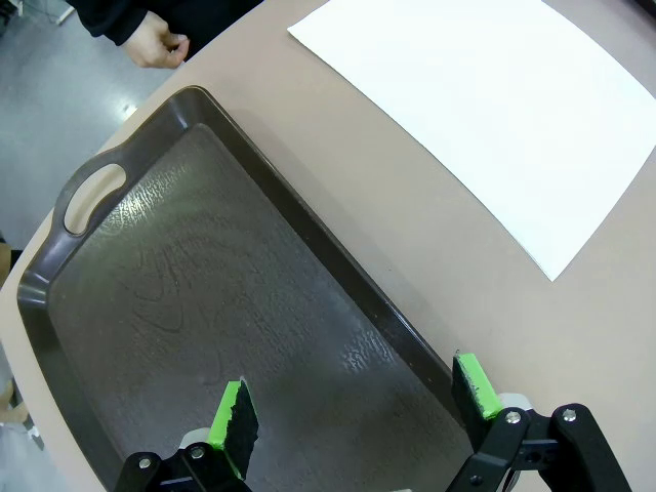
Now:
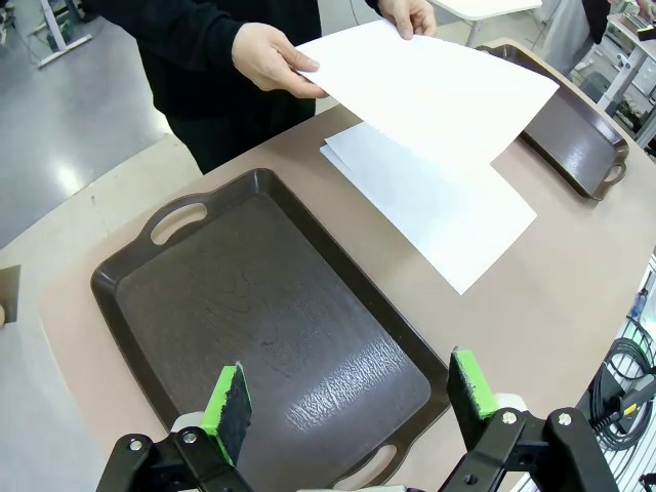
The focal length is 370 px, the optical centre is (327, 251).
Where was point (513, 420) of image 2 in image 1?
on the gripper
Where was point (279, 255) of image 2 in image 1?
[220, 234]
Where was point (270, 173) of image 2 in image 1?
[196, 94]
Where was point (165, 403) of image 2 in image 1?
[106, 448]
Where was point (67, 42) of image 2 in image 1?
out of view
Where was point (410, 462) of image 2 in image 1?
out of view
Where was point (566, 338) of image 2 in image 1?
out of view
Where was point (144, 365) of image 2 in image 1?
[80, 399]
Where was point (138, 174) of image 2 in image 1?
hidden
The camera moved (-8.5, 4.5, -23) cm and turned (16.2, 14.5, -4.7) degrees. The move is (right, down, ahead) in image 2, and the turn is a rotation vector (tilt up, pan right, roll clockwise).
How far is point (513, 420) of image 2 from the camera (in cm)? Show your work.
Match in image 1: it moves with the camera, so can't triangulate
Depth ~ 8.6 cm
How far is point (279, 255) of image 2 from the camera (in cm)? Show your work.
Match in image 1: (220, 234)
Lens distortion: small
With the camera's turn undone = (220, 234) rotated by (-16.2, -14.5, 4.7) degrees = (100, 331)
Disparity in x = 100 - 279 = -179 px
Pixels from centre = 100 - 327 = -227 px
Depth = (focal length * move right - pixels from centre * move ahead) / disparity = (370 * (-8.5) - (-227) * (-23)) / (-179) = (-3145 - 5221) / (-179) = -8366 / (-179) = 46.7 cm
